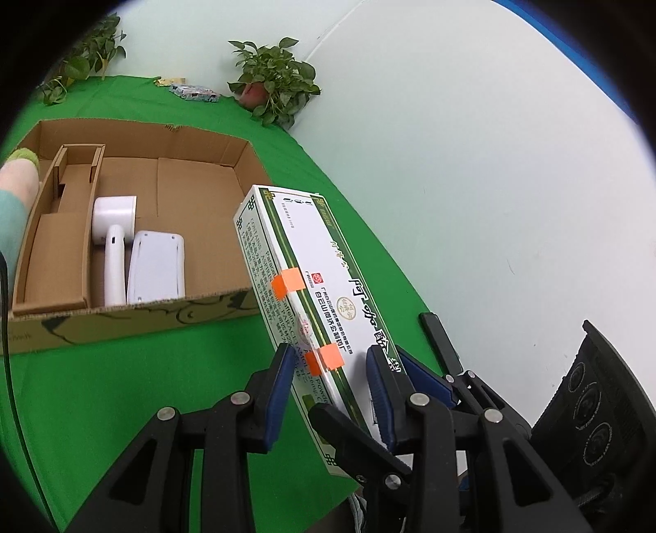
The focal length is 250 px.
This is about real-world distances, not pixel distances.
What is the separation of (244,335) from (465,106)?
2.500ft

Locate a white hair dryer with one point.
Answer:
[113, 229]

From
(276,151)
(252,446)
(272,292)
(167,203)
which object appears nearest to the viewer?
(252,446)

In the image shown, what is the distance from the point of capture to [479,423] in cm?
6.4

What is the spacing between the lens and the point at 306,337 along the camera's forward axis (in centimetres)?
11.7

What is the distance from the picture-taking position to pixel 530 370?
0.467 m

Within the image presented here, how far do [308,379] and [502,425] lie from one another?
9.1 centimetres

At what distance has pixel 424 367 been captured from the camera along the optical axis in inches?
5.65

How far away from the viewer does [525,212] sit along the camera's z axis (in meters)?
0.453

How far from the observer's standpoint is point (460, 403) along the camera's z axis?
13.1 centimetres

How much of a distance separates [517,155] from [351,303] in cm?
63.7

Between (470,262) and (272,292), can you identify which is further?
(470,262)

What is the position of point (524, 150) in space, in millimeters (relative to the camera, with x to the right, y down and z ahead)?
(485, -335, 420)

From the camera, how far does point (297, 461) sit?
0.710ft

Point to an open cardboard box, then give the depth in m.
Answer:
(135, 316), 0.163 m

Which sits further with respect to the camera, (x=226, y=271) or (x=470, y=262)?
(x=470, y=262)

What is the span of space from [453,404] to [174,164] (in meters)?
0.519

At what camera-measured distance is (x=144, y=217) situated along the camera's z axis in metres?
0.269

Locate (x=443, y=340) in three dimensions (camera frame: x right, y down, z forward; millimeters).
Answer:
(272, 134, 553)
